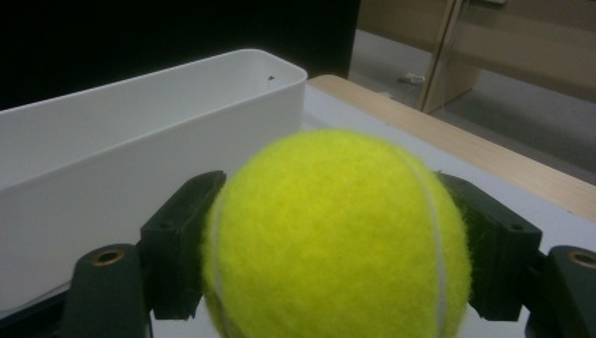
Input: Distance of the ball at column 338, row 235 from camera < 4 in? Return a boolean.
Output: True
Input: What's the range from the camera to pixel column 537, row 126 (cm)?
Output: Approx. 165.3 cm.
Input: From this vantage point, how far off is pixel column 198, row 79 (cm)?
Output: Approx. 29.5 cm.
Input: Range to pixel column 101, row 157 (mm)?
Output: Approx. 183 mm.
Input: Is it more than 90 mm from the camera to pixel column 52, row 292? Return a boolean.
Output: True
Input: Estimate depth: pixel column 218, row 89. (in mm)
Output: Approx. 313 mm.
